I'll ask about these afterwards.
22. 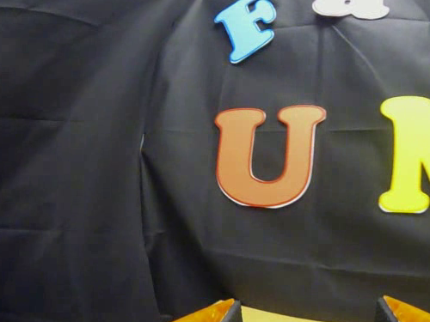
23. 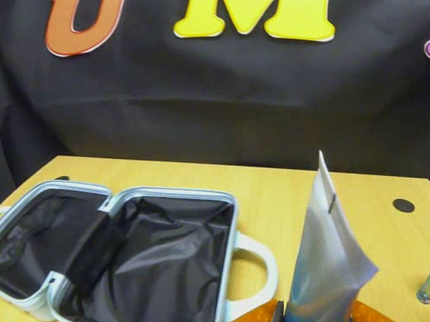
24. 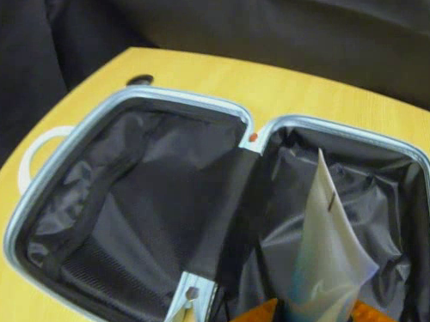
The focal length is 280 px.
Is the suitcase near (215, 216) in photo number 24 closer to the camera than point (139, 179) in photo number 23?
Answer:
Yes
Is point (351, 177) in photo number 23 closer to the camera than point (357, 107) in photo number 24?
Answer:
No
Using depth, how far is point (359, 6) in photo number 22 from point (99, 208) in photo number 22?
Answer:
About 38.7 inches
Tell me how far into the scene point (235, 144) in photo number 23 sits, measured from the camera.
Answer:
About 25.2 inches
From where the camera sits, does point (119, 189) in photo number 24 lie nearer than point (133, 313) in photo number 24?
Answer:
No
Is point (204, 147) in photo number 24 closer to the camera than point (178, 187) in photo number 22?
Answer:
Yes
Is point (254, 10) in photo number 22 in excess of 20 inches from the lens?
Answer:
Yes
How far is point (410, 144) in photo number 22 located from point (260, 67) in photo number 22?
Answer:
About 18.7 inches
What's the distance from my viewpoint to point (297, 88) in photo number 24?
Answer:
About 19.0 inches
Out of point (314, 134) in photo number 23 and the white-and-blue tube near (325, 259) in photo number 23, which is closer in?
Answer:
The white-and-blue tube near (325, 259) in photo number 23
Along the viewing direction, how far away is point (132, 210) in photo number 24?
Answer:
About 10.6 inches
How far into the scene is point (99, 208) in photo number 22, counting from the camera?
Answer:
About 29.7 inches
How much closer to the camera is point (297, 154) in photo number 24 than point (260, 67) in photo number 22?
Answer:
15.4 inches
